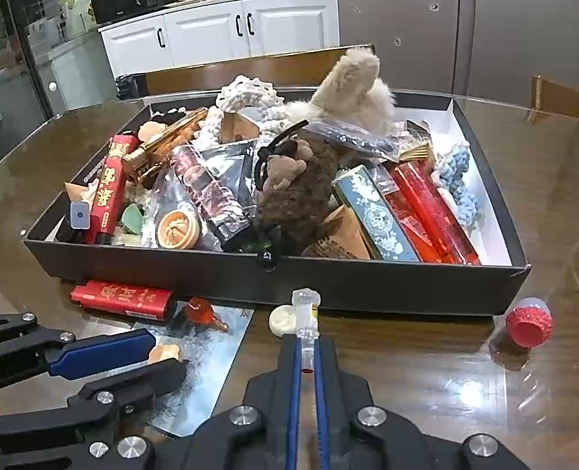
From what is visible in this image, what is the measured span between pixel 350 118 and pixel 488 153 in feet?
0.48

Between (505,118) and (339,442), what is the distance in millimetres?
405

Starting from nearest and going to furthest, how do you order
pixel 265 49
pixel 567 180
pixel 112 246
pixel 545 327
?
pixel 545 327, pixel 112 246, pixel 567 180, pixel 265 49

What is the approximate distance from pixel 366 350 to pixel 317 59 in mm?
473

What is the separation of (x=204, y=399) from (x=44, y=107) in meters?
1.95

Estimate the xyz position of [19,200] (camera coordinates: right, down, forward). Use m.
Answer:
(-0.327, -0.045, 0.343)

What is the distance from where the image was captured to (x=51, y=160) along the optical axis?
1.318ft

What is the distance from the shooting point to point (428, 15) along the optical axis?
0.92 m

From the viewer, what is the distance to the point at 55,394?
16.8 cm

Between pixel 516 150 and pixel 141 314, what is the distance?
1.144ft

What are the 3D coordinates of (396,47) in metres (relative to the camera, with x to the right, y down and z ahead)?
(0.341, -0.618, 1.027)

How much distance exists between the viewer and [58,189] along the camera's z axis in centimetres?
34.1

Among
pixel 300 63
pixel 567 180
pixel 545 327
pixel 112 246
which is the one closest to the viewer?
pixel 545 327

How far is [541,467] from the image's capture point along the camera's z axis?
0.361 ft

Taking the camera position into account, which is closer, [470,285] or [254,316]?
[470,285]

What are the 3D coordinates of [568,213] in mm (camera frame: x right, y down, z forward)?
(224, -20, 226)

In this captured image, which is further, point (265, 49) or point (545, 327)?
point (265, 49)

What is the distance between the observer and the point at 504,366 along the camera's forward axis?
0.503 feet

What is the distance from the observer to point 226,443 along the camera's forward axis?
66 millimetres

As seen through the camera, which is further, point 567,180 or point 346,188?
point 567,180

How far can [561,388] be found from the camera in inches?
5.35

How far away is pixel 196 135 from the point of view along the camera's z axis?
9.41 inches

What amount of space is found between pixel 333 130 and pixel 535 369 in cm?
18.2
